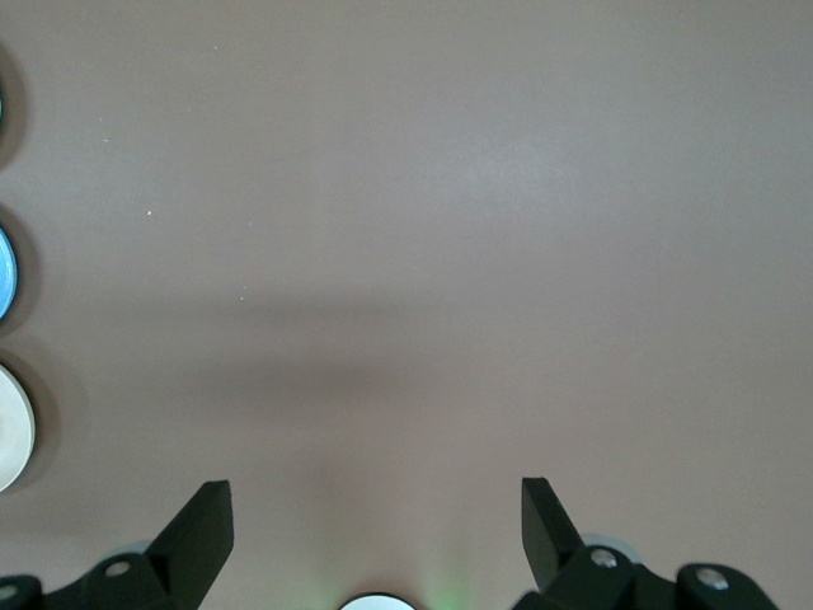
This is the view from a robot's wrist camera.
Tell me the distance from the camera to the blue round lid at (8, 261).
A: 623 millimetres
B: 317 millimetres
A
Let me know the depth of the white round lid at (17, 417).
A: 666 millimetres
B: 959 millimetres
A
